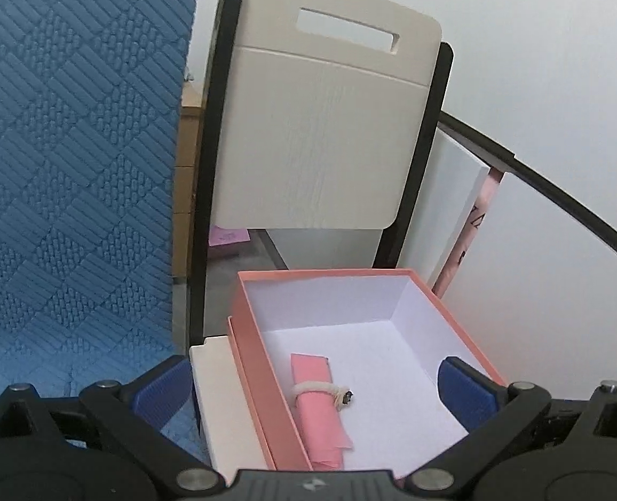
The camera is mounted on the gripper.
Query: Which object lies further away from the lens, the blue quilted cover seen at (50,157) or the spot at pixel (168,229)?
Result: the spot at pixel (168,229)
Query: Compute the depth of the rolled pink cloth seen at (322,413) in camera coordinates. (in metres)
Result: 0.473 metres
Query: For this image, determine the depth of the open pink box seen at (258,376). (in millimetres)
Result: 472 millimetres
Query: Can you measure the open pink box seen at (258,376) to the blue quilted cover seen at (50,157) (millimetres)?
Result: 372 millimetres
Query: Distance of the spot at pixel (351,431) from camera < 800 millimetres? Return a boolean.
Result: true
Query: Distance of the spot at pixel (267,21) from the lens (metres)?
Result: 0.424 metres
